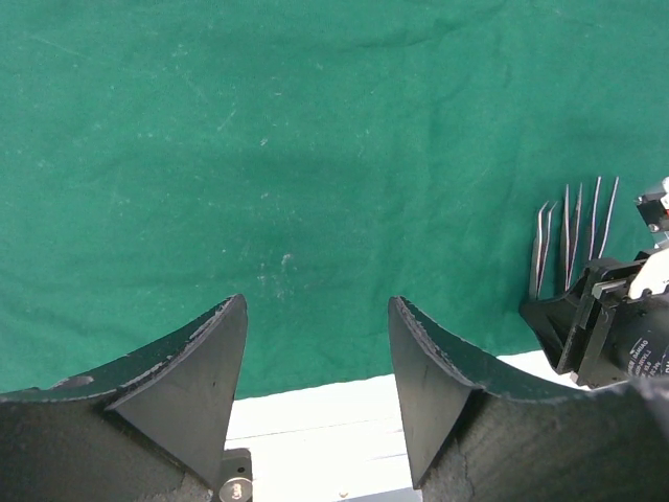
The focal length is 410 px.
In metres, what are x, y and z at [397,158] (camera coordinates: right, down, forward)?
(0.050, -0.075, 0.317)

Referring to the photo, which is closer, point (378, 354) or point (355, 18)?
point (355, 18)

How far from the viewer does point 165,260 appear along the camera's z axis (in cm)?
29.3

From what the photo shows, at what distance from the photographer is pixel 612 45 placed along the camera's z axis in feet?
1.102

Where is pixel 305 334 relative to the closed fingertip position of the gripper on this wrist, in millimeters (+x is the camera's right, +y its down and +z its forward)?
(-17, 47, 189)

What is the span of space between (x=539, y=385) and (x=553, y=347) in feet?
1.031

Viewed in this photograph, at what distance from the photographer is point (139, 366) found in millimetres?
83

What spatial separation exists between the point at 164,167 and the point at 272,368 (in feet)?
0.580

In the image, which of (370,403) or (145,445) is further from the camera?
(370,403)

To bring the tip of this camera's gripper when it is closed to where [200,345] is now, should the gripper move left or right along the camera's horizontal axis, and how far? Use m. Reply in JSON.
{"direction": "left", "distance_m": 0.027}

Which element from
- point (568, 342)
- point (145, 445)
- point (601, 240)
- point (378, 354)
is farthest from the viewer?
point (601, 240)

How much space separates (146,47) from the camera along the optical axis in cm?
25.4

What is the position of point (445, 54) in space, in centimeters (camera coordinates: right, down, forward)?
(8.4, -14.9, 30.4)

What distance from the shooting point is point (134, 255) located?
28.7 cm

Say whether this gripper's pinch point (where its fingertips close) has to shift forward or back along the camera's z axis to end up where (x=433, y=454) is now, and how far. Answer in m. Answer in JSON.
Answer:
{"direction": "back", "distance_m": 0.064}

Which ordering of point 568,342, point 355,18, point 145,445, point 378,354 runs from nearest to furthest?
point 145,445
point 355,18
point 568,342
point 378,354

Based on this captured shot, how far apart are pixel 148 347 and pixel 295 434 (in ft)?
1.010

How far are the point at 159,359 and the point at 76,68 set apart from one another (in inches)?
9.52

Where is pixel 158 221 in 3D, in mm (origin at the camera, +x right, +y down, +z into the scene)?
(-121, -24, 285)

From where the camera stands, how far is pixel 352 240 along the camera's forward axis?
32.6cm

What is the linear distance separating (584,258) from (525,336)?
9.3cm

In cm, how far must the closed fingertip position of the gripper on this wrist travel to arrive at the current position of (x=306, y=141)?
17.8

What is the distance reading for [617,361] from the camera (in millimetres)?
277

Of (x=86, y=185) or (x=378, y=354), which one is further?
(x=378, y=354)

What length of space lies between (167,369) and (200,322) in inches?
1.25

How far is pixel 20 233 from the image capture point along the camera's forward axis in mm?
264

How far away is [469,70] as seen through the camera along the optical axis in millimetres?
311
